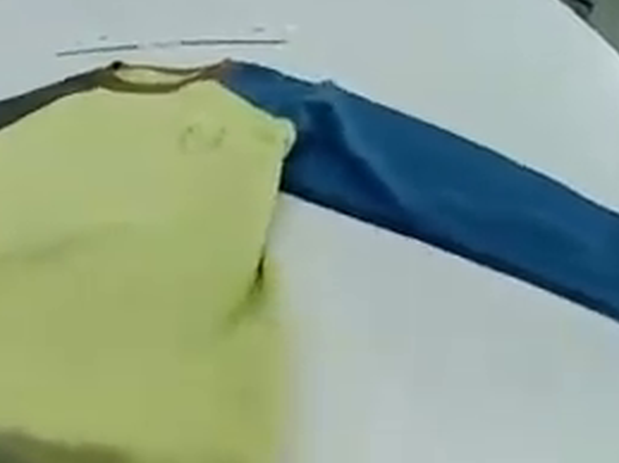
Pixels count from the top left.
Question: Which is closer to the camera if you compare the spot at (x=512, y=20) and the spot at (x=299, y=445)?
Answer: The spot at (x=299, y=445).

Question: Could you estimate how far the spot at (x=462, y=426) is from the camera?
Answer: 7.6 in.

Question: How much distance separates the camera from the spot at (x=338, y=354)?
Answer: 8.7 in.

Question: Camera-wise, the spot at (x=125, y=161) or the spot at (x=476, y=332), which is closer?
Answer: The spot at (x=476, y=332).

